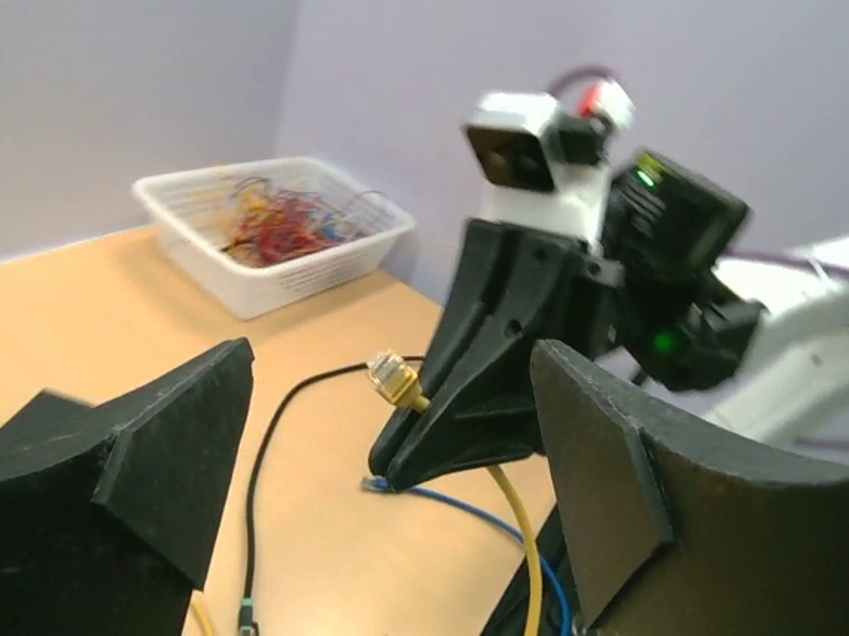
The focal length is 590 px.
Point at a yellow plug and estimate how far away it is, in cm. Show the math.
Pixel: (396, 382)
Opposite edges: (385, 398), (413, 369)
Size in the image = sqrt((413 - 385)**2 + (398 - 369)**2) = 40 px
Physical size ~ 1.3 cm
Distance = focal length * physical size / size in the image = 590 * 1.3 / 40 = 19.2 cm
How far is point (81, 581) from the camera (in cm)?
7.4
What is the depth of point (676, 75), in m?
0.68
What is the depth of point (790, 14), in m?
0.61
